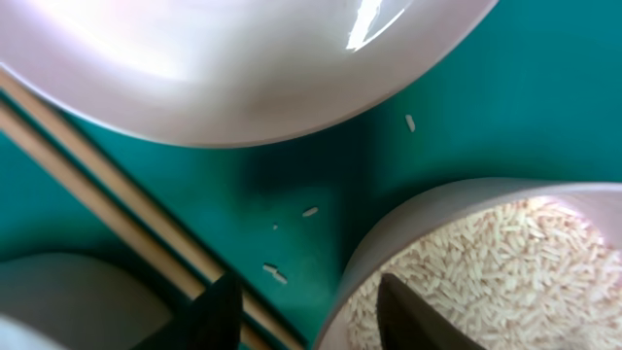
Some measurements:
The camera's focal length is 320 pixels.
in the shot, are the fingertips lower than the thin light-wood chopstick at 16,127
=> Yes.
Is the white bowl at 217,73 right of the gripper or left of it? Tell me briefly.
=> Looks like left.
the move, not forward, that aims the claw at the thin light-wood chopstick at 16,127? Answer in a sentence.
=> I'd say 11.3 centimeters left and 3.7 centimeters up.
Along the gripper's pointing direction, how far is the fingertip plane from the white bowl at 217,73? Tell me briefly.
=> Around 4.0 centimeters to go.
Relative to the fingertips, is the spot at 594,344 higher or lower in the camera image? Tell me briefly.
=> In the camera image, the spot at 594,344 appears lower than the fingertips.
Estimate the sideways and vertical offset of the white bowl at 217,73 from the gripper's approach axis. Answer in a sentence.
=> Go 3.1 centimeters left and 5.8 centimeters up.
